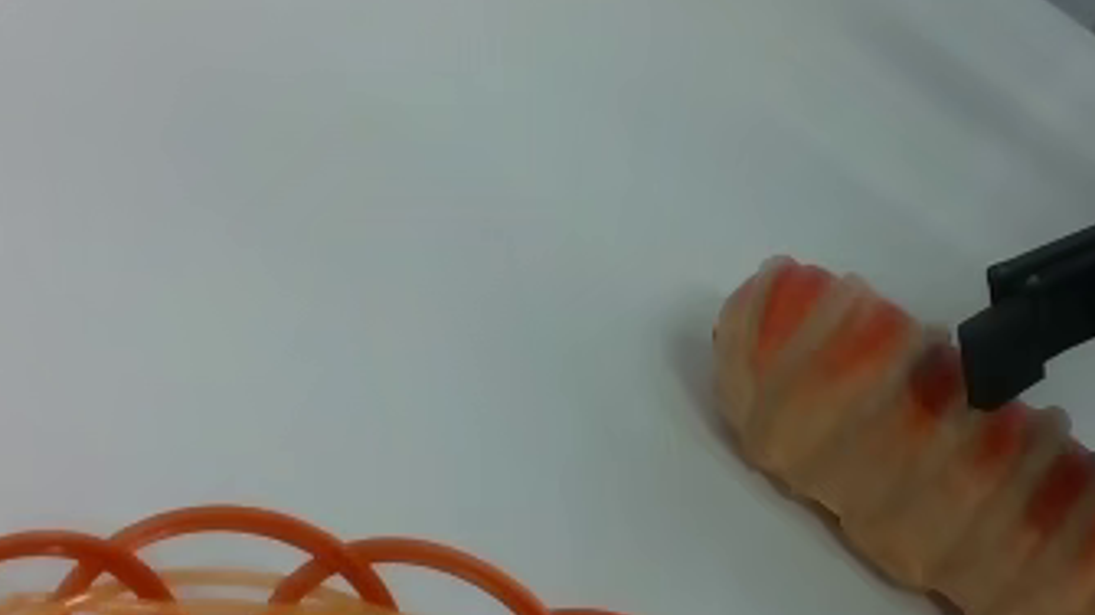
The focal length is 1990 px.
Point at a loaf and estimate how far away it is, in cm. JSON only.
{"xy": [998, 502], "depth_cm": 40.1}
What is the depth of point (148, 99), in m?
0.428
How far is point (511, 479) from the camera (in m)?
0.389
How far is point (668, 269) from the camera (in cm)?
48.1
